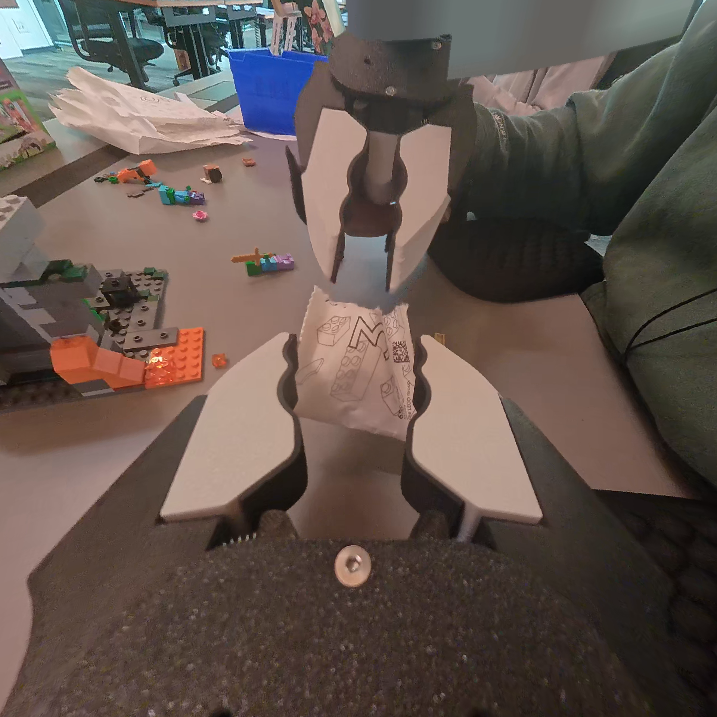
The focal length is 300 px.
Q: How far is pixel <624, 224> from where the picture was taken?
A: about 10.4 in
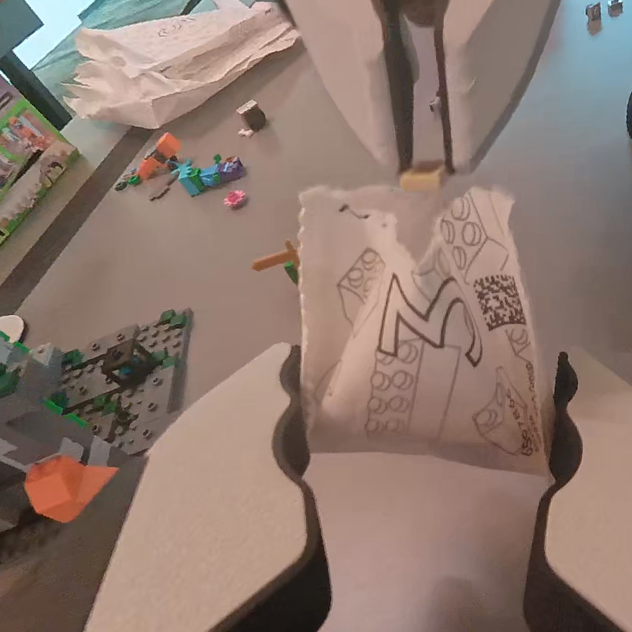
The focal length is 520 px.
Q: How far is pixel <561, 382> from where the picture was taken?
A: about 4.3 in
